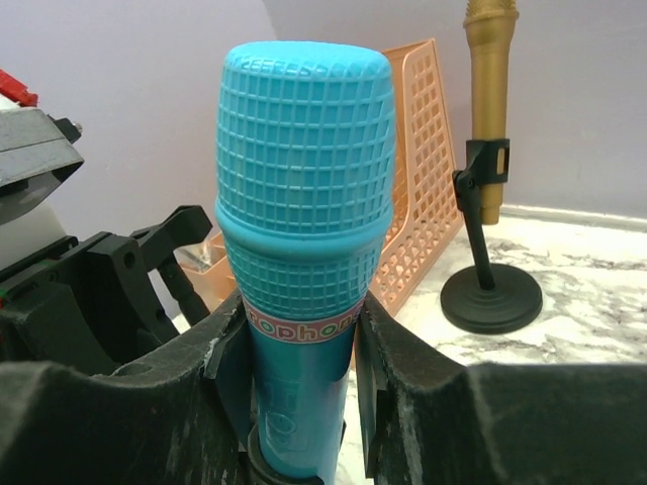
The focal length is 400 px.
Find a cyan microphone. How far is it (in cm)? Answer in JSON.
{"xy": [306, 151], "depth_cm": 7.4}
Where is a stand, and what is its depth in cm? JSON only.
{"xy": [486, 298], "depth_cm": 44.6}
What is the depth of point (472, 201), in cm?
40.2
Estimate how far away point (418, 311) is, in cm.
49.3
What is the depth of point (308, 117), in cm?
7.2
